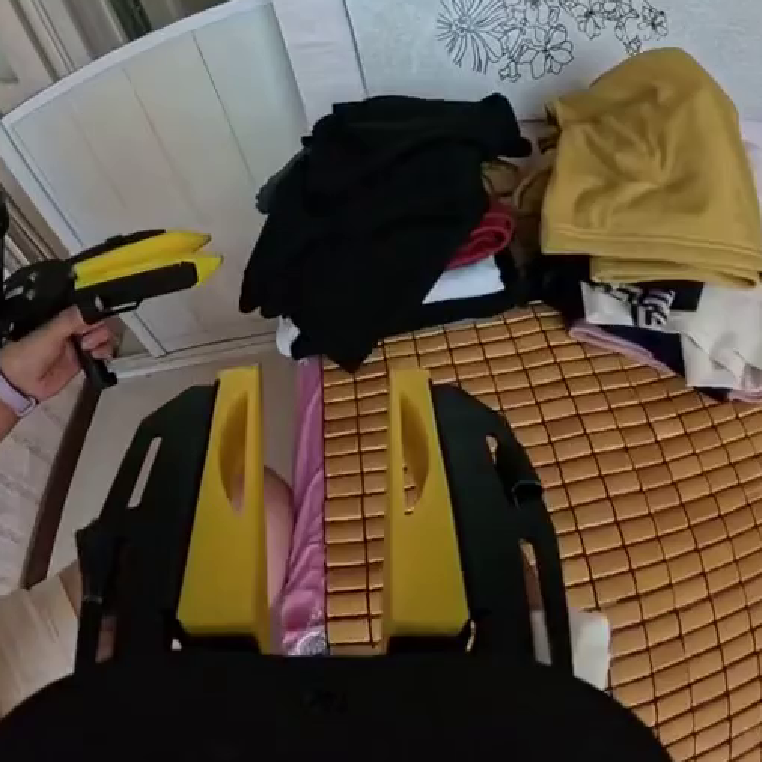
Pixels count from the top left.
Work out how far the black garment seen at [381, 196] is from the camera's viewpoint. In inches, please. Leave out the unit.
15.3
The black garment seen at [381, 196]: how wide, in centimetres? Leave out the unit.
18.0
